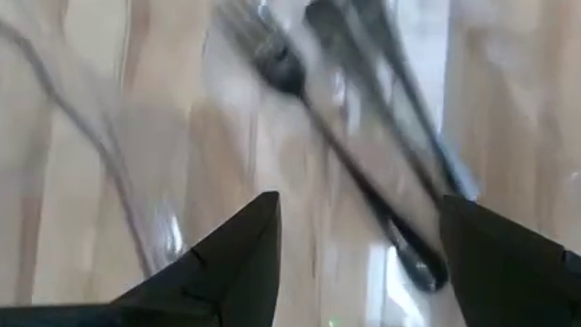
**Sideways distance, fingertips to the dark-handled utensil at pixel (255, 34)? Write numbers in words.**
left five centimetres

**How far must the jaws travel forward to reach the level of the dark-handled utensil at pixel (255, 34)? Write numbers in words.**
fifteen centimetres

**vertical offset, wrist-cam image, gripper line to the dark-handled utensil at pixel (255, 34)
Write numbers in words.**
up two centimetres

